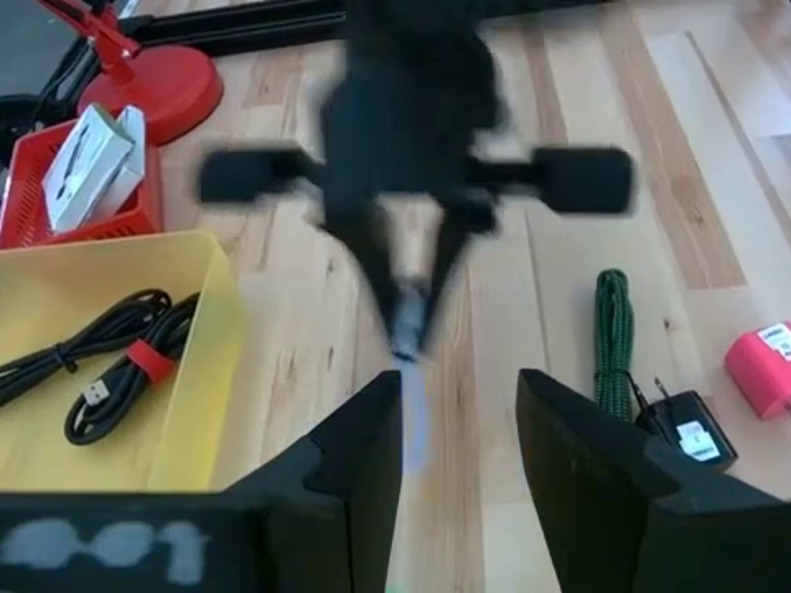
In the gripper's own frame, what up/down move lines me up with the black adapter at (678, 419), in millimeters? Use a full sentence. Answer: The up/down offset of the black adapter at (678, 419) from the tool axis, in the gripper's own frame, is 93 mm down.
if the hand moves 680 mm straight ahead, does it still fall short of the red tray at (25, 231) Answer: no
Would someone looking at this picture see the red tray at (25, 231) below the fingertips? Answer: No.
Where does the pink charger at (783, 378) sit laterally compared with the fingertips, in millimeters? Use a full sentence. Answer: Compared with the fingertips, the pink charger at (783, 378) sits off to the side by 178 mm right.
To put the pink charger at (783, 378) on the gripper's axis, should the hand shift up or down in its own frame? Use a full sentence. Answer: For pointing at the pink charger at (783, 378), the required vertical shift in the gripper's own frame is down.
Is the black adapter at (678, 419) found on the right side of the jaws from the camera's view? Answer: yes
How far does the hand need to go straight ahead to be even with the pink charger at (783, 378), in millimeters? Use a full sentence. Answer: The approach-axis offset between the TCP and the pink charger at (783, 378) is 145 mm.
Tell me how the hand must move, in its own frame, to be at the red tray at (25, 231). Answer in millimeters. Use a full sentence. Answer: In the gripper's frame, the offset from the fingertips to the red tray at (25, 231) is 309 mm left, 32 mm down and 299 mm forward.
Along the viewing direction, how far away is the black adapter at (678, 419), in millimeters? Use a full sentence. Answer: Looking through the camera, the black adapter at (678, 419) is about 269 mm away.
